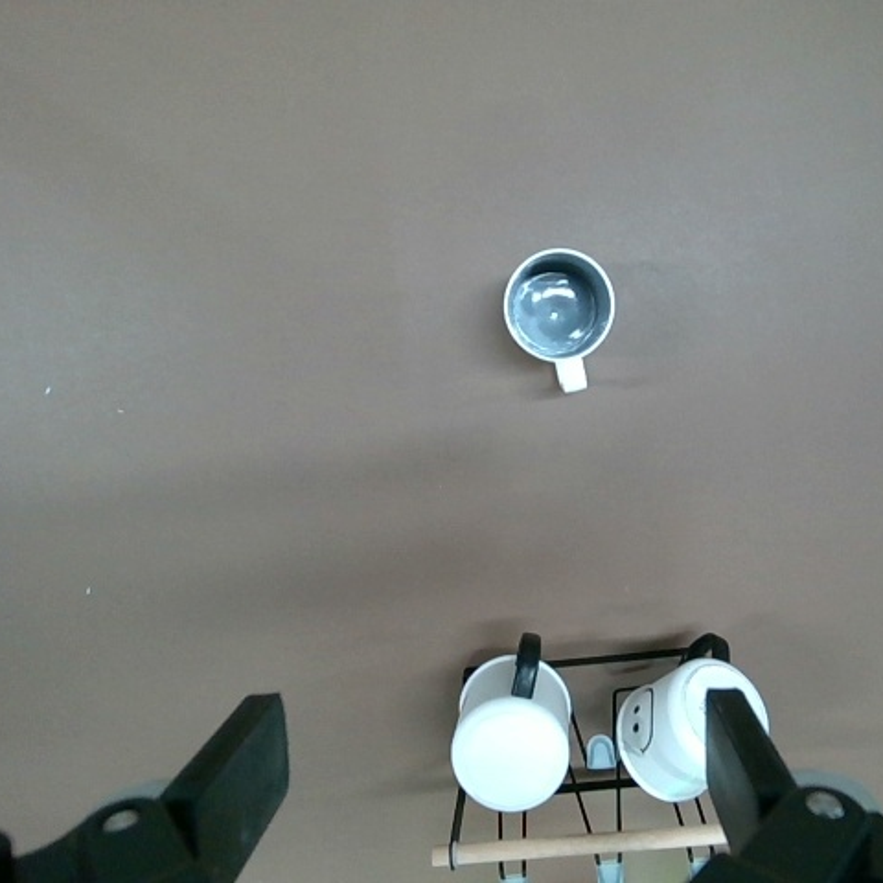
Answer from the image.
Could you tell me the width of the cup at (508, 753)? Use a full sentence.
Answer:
The span of the cup at (508, 753) from edge to edge is 3.1 inches.
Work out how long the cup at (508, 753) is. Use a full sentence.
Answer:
Along its longest axis, the cup at (508, 753) measures 4.6 inches.
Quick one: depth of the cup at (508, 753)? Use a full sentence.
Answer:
The cup at (508, 753) has a depth from the camera of 19.7 inches.
